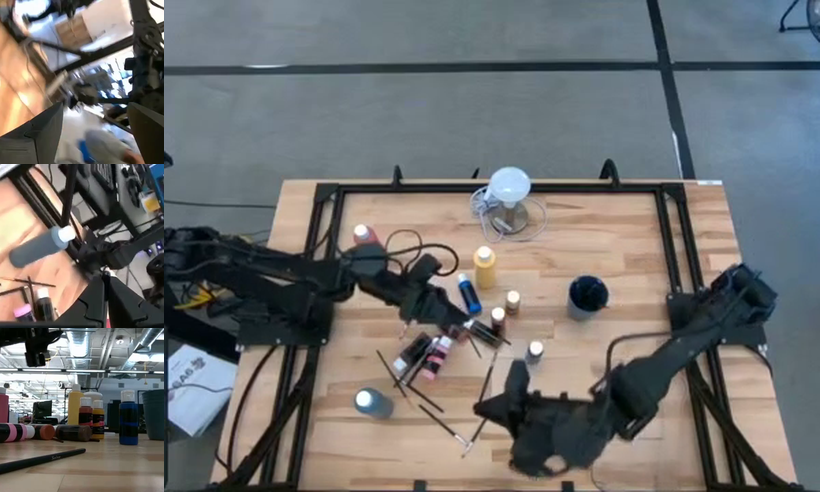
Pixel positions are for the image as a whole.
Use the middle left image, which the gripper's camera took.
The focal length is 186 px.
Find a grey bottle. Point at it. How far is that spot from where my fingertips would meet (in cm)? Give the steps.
Where the fingertips would meet: pixel (105, 283), depth ≈ 10.9 cm
Grey bottle: pixel (39, 246), depth ≈ 36.7 cm
Ahead = object depth − fingertip depth = 36.7 − 10.9 = 25.8 cm
Right of the fingertips ≈ -10.6 cm
Down from the fingertips ≈ -2.9 cm
Straight-line distance = √(ahead² + right² + down²) = √(25.8² + (-10.6)² + (-2.9)²) = 28.0 cm
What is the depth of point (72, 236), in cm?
35.8
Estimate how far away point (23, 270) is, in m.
0.431
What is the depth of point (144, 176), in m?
1.195
